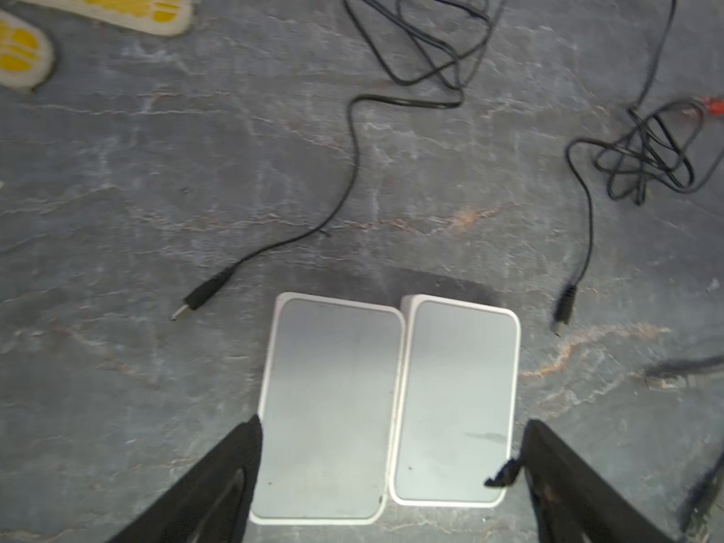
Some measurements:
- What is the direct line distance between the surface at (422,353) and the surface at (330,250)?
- Approx. 78 mm.
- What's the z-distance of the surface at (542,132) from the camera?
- Approx. 215 mm.
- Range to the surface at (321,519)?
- Approx. 156 mm.
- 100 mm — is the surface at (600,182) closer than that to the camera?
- No.
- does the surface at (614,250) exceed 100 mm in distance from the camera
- Yes.
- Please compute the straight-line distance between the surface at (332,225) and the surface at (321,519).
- Approx. 145 mm.
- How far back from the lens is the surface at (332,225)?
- Approx. 188 mm.
